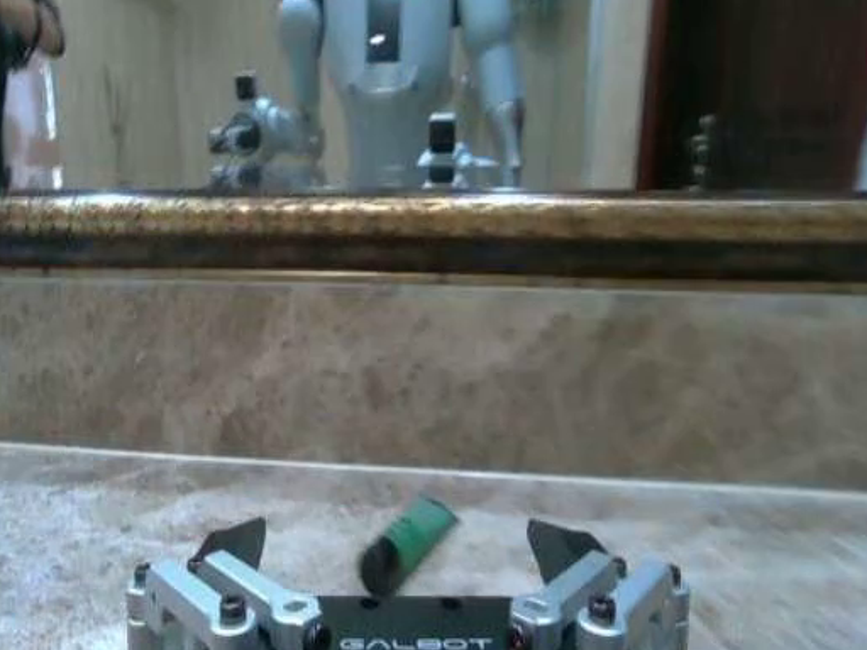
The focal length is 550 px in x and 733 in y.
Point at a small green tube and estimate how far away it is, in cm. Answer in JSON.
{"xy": [392, 557], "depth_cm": 35.1}
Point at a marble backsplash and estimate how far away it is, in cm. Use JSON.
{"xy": [734, 388], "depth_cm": 42.7}
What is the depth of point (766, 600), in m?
0.34
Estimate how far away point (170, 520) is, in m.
0.42
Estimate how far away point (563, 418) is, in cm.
44.7
